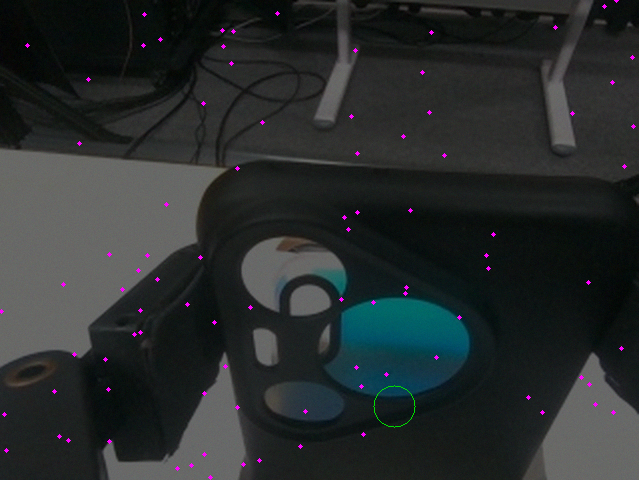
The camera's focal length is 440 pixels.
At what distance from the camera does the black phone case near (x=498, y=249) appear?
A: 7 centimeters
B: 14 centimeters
A: 7 centimeters
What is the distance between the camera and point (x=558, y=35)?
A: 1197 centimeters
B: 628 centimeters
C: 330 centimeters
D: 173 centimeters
D: 173 centimeters
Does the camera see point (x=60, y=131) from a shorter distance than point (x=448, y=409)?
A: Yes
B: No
B: No
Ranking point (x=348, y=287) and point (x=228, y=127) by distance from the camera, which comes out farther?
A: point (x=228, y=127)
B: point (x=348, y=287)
A: point (x=228, y=127)
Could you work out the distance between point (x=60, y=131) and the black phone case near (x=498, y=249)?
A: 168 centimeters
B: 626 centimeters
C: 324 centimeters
A: 168 centimeters
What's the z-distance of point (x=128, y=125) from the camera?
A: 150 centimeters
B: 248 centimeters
A: 150 centimeters
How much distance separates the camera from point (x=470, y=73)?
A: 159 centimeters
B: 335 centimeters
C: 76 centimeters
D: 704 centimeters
A: 159 centimeters
